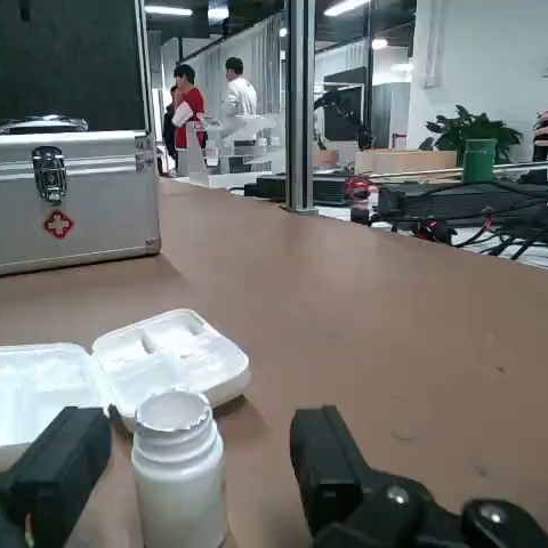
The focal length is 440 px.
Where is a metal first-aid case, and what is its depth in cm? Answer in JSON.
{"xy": [43, 207], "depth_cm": 51.0}
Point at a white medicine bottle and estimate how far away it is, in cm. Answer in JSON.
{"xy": [178, 464], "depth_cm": 14.4}
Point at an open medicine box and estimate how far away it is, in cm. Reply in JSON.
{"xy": [78, 383], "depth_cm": 25.5}
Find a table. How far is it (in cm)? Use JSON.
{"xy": [408, 344], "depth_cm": 31.3}
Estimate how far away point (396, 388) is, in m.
0.259
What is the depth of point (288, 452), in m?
0.211
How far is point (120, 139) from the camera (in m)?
0.525
